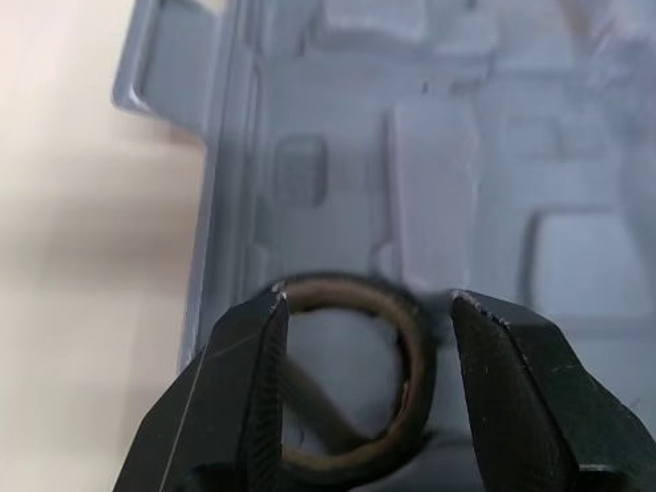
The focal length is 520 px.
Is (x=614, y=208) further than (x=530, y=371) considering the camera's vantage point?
Yes

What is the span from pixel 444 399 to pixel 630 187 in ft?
0.241

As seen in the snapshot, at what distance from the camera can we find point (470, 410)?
0.088 meters

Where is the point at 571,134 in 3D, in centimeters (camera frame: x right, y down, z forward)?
(6.3, -2.9, 13.7)

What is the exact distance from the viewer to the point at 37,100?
14.7 cm

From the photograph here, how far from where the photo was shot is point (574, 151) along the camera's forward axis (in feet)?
0.440

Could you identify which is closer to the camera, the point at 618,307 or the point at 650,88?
the point at 618,307

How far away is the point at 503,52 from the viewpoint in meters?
0.148

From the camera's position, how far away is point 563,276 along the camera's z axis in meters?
0.116

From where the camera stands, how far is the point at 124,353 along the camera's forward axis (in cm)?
11.3

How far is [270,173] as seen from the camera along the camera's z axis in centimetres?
12.8

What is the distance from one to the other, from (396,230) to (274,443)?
58 millimetres

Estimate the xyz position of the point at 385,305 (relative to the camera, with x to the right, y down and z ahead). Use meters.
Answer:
(0.012, 0.012, 0.108)

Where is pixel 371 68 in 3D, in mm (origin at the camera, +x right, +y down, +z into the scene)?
(12, -49, 144)

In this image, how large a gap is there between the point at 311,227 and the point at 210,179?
0.025 metres

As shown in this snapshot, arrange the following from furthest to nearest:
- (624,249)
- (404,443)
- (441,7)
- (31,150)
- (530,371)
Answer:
(441,7), (31,150), (624,249), (404,443), (530,371)

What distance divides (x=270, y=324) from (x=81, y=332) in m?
0.056

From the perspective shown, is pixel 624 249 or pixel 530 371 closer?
pixel 530 371

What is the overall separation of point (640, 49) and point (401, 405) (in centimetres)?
11.8

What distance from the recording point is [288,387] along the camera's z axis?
103 mm

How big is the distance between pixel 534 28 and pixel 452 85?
0.034m

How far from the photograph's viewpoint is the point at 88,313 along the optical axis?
0.117 metres

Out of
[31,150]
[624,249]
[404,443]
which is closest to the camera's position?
[404,443]
